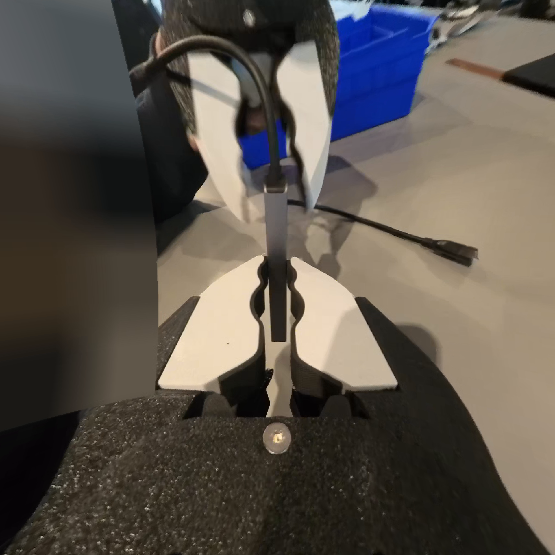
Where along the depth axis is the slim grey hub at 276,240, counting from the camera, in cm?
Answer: Estimated at 11.6 cm.
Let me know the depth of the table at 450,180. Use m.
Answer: Approximately 0.260 m.
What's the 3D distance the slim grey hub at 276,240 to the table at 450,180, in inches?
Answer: It comes to 10.1 in.
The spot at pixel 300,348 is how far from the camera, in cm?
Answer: Roughly 7.3 cm from the viewpoint.
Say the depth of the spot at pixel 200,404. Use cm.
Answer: About 6.1 cm from the camera.
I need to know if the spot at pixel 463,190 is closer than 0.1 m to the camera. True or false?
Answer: false
